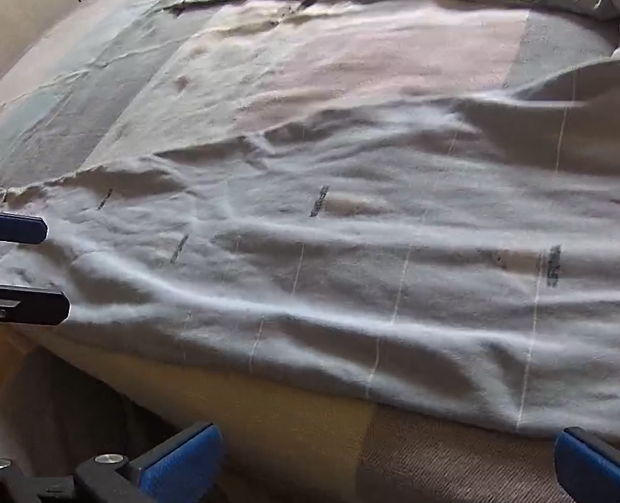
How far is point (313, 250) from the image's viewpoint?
23.3 centimetres

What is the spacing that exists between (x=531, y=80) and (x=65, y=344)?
12.24 inches

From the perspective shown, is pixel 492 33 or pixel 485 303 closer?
pixel 485 303

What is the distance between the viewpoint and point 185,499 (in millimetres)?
108

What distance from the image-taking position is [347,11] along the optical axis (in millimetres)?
406

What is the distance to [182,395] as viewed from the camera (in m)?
0.227

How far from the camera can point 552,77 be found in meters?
0.224

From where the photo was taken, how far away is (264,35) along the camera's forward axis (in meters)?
0.434

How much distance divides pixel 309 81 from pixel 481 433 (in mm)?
263

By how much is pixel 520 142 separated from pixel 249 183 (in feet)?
0.482

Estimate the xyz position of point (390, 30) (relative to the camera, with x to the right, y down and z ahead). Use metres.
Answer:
(0.054, -0.164, 0.354)

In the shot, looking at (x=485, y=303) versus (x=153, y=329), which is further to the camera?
(x=153, y=329)

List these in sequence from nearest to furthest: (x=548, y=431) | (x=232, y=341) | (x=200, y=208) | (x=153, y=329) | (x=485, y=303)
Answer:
(x=548, y=431), (x=485, y=303), (x=232, y=341), (x=153, y=329), (x=200, y=208)

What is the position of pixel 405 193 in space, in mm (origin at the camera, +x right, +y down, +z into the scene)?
(43, -27, 233)

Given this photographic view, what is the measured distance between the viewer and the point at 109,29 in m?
0.736

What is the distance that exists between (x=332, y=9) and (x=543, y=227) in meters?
0.316

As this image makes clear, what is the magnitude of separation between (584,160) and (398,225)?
0.088 metres

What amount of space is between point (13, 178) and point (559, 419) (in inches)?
22.59

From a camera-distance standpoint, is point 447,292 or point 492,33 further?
point 492,33

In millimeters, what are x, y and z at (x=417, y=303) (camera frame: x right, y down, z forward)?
(41, 20, 194)

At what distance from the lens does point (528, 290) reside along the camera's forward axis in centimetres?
17.7

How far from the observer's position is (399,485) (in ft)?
0.542

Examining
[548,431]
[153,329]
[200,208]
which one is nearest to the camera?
[548,431]
